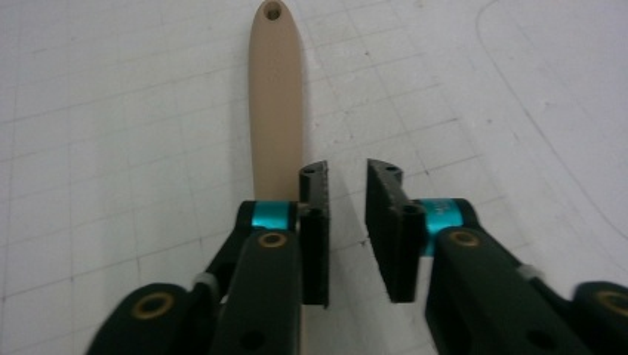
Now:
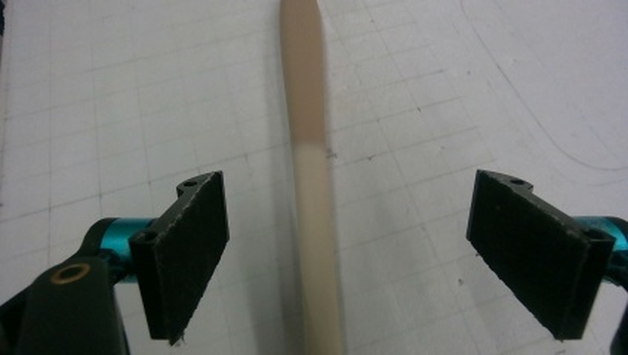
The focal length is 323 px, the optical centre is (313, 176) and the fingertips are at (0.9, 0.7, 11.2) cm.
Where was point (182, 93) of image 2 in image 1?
[125, 152]
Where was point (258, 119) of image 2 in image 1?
[220, 187]
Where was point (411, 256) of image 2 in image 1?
out of view
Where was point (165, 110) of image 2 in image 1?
[101, 175]
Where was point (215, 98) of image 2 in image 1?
[166, 158]
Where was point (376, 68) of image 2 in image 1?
[372, 117]
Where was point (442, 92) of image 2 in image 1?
[456, 148]
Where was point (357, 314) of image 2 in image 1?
out of view
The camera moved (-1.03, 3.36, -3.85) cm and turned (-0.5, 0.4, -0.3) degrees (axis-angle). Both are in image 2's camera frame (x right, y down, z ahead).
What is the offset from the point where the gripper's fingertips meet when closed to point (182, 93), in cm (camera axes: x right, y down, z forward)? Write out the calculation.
In image 1: (125, 152)
Lens distortion: small
Corrected for the turn = (125, 152) rotated by (0.5, -0.4, 0.3) degrees = (122, 148)
Disparity in x = 122 - 182 = -60 px
Pixels from centre = 122 - 313 = -191 px
Depth = (focal length * move right - pixels from centre * move ahead) / disparity = (323 * (-1.03) - (-191) * (-3.85)) / (-60) = (-332.69 - 735.35) / (-60) = -1068.04 / (-60) = 17.8 cm
Right of the camera = (x - centre x) * depth / focal length = (182 - 313) * 17.8 / 323 = -7.2 cm
Down from the camera = (y - centre y) * depth / focal length = (93 - 176) * 17.8 / 323 = -4.6 cm
From the fingertips = (right, down, depth) - fingertips = (-7.2, -4.6, 17.8) - (0.9, 0.7, 11.2) = (-8.1, -5.3, 6.6) cm
Between the fingers? no
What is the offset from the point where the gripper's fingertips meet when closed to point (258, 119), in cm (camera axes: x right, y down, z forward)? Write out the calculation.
In image 1: (220, 187)
Lens distortion: small
Corrected for the turn = (220, 187) rotated by (0.5, -0.4, 0.3) degrees = (218, 184)
Disparity in y = 184 - 119 = 65 px
Pixels from centre = 184 - 176 = 8 px
Depth = (focal length * move down - pixels from centre * move ahead) / disparity = (323 * 3.36 - 8 * (-3.85)) / 65 = (1085.28 - (-30.8)) / 65 = 1116.08 / 65 = 17.2 cm
Right of the camera = (x - centre x) * depth / focal length = (258 - 313) * 17.2 / 323 = -2.9 cm
Down from the camera = (y - centre y) * depth / focal length = (119 - 176) * 17.2 / 323 = -3.0 cm
From the fingertips = (right, down, depth) - fingertips = (-2.9, -3.0, 17.2) - (0.9, 0.7, 11.2) = (-3.8, -3.7, 6.0) cm
Between the fingers? no
